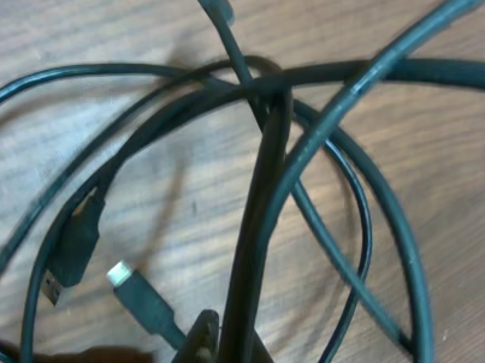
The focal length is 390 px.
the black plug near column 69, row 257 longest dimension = 4.7 centimeters
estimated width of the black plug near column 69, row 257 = 1.5 centimeters
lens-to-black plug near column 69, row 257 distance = 16.3 centimeters
